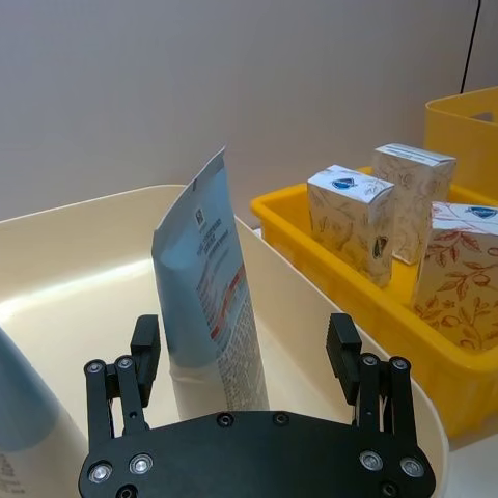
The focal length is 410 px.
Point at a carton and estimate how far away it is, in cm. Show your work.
Pixel: (352, 204)
Edges: (311, 223), (391, 227)
Size in pixels = √((391 - 311)² + (227 - 223)²) = 80 px
Physical size ≈ 6.5 cm
Depth = focal length × physical size / size in pixels = 410 × 6.5 / 80 = 33.3 cm
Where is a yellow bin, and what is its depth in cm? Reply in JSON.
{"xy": [470, 386], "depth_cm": 21.1}
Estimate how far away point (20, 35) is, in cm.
30.6
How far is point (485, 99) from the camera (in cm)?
49.6
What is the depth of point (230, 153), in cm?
42.7
